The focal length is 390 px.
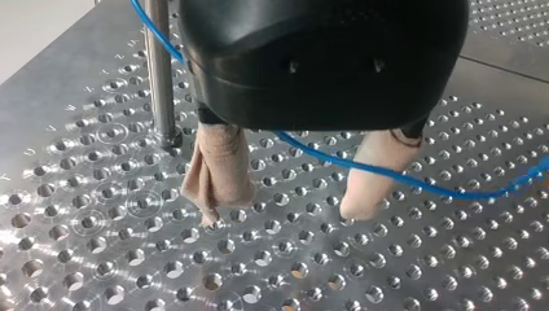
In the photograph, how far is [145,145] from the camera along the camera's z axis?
0.242m

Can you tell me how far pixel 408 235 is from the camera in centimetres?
23.2

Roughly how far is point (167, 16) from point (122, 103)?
9.6 cm

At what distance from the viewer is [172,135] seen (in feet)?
0.797

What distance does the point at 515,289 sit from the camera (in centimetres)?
22.0

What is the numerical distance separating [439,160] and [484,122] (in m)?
0.069

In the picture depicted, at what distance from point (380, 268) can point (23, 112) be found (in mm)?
230

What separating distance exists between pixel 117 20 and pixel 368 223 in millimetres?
251

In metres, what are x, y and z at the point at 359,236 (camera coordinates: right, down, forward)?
(0.046, 0.040, 0.227)

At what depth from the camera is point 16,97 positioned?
0.248m

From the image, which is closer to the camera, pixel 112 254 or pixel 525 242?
pixel 112 254

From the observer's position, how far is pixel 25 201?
0.205m

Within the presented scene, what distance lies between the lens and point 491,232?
0.795 feet

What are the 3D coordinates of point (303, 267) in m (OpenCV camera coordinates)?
(0.013, 0.053, 0.208)

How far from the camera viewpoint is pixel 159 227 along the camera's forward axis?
209 millimetres

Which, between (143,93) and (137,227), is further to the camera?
(143,93)

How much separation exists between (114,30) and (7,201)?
16.2 centimetres

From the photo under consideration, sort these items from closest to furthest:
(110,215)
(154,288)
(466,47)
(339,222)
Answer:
(154,288) → (110,215) → (339,222) → (466,47)

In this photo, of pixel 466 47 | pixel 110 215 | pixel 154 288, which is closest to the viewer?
pixel 154 288

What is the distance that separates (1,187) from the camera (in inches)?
8.17

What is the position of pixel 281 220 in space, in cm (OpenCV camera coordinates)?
(0.1, 3.0, 22.3)

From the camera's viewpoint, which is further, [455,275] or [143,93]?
[143,93]

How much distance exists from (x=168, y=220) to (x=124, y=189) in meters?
0.032
